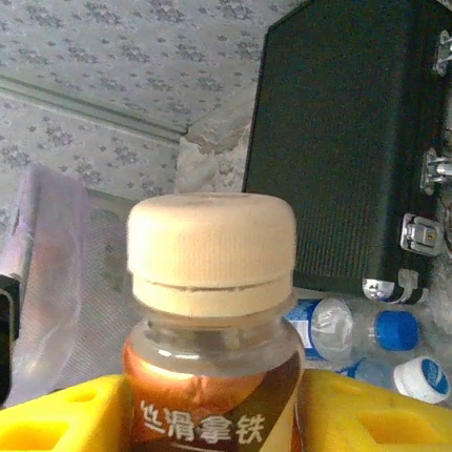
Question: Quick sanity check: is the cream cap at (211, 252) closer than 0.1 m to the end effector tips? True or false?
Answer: true

